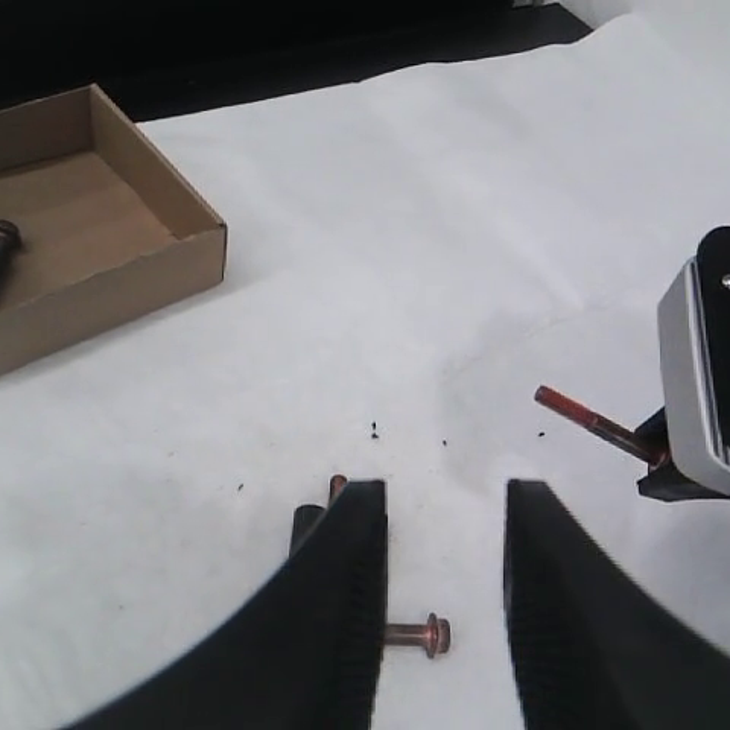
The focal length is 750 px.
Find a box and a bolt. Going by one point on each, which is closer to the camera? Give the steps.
Box: pixel (122, 239), depth ≈ 47.5 cm
Bolt: pixel (432, 634), depth ≈ 35.8 cm
Depths: 35.8 < 47.5
Closer to the camera: bolt
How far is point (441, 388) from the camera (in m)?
0.465
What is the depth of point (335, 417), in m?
0.432
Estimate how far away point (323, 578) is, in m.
0.086
